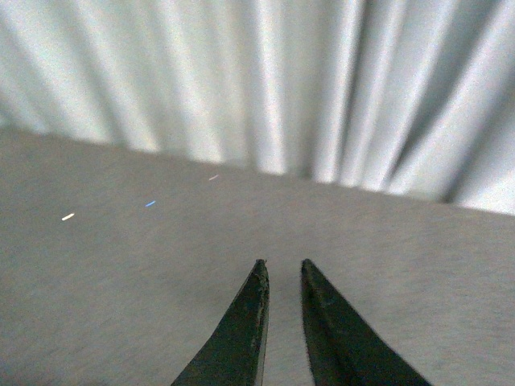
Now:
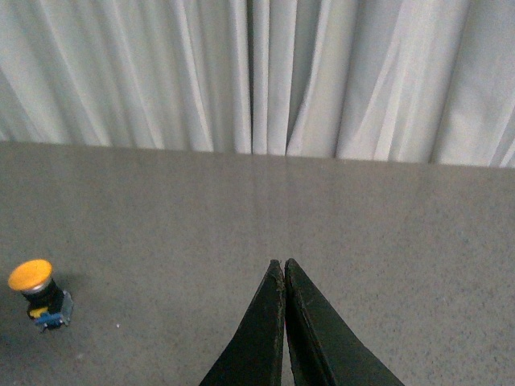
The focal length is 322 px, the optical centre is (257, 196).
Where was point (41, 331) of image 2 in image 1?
out of view
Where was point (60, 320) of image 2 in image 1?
out of view
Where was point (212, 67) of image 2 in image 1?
[295, 71]
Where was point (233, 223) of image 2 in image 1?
hidden
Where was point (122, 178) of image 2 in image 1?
[172, 212]
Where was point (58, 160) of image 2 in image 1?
[99, 172]
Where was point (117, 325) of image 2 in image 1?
out of view
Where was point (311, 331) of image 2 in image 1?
on the gripper
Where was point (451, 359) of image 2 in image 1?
out of view
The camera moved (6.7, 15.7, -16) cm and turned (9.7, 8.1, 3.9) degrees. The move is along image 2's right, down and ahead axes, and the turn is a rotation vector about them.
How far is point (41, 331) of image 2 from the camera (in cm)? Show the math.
In image 1: out of view, so can't triangulate
Depth ≈ 34.9 cm
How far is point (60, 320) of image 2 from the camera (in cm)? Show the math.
In image 1: out of view, so can't triangulate
Depth ≈ 34.9 cm
